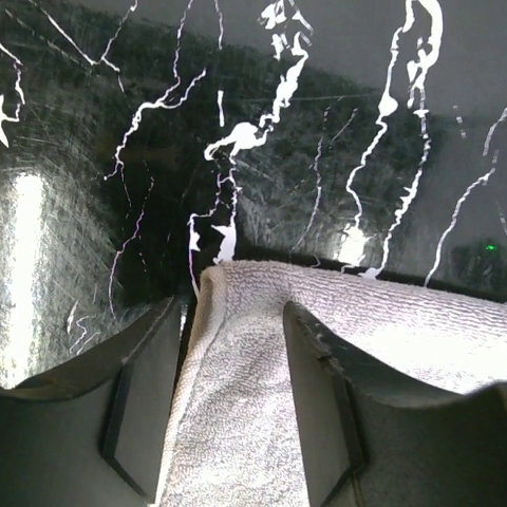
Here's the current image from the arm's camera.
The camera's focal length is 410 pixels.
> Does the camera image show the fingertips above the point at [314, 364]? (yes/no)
Yes.
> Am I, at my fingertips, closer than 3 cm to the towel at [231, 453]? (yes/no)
No.
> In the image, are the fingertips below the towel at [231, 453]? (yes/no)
No.
